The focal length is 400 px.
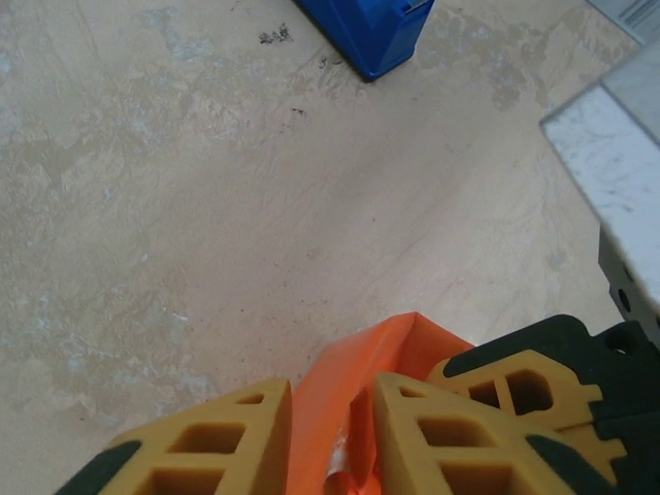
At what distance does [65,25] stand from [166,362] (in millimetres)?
258

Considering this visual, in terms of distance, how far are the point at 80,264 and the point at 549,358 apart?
262 mm

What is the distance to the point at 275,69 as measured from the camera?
12.99 inches

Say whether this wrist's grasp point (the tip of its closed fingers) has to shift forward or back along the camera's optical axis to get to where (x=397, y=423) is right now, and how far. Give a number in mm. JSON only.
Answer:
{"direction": "back", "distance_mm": 26}

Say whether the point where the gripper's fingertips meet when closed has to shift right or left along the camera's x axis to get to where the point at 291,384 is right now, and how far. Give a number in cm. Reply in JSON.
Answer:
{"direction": "left", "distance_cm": 2.4}

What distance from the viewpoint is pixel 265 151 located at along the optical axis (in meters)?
0.308

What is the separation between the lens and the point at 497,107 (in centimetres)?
38.1

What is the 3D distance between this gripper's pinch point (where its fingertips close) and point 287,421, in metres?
0.012

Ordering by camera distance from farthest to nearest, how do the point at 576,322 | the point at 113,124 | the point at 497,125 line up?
1. the point at 497,125
2. the point at 113,124
3. the point at 576,322

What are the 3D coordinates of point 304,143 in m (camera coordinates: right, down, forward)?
(-0.017, -0.080, 0.318)

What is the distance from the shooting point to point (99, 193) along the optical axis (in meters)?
0.268

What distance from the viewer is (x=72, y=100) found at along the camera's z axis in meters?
0.281

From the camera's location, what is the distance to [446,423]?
0.071 m

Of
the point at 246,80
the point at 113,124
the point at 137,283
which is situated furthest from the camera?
the point at 246,80

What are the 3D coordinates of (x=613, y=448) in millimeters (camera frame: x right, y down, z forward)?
(58, 41, 81)

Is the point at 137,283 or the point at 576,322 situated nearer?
the point at 576,322

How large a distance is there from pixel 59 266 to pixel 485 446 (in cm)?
26.8

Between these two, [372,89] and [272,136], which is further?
[372,89]

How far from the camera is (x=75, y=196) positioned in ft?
0.866

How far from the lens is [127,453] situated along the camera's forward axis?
0.061 metres

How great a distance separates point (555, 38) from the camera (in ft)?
1.411

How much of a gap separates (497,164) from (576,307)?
141mm

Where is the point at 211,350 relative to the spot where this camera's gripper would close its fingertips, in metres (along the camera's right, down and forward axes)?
(-0.074, 0.034, 0.166)

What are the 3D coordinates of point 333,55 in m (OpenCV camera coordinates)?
(0.007, -0.165, 0.349)

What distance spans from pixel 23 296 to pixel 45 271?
18mm

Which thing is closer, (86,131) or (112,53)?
(86,131)
